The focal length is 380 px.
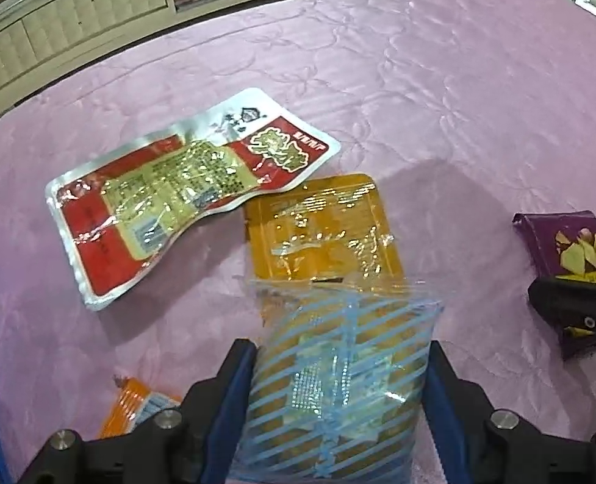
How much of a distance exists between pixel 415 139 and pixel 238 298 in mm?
131

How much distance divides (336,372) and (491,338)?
8.1 cm

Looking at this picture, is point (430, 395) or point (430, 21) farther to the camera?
point (430, 21)

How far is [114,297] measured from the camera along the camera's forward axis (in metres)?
0.145

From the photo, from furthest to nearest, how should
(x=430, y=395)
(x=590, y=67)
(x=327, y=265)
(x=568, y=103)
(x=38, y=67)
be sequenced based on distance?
(x=38, y=67)
(x=590, y=67)
(x=568, y=103)
(x=327, y=265)
(x=430, y=395)

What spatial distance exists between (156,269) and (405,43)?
0.252 m

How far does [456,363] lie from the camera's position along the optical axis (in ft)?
0.432

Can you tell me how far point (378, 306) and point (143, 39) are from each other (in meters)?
1.487

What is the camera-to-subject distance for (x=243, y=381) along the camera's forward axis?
0.303ft

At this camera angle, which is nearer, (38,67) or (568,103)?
(568,103)

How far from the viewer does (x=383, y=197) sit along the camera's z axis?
0.584 ft

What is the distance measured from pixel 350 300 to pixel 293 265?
5.3cm

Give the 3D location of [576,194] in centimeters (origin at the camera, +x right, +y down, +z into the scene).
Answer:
(16.1, -2.9, 17.4)

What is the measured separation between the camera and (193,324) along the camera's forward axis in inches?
5.84

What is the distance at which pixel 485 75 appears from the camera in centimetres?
23.9

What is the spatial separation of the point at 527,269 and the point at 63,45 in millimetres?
1473

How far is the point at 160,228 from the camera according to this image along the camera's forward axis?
0.167 m

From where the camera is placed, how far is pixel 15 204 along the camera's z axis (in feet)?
0.653

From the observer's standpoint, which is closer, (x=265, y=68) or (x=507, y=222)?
(x=507, y=222)

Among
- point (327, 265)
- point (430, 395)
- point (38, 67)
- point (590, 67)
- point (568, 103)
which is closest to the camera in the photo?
point (430, 395)

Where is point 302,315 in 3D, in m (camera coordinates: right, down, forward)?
(0.001, 0.021, 0.104)

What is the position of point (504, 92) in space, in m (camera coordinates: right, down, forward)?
(0.148, -0.111, 0.227)

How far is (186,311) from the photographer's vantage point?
152mm
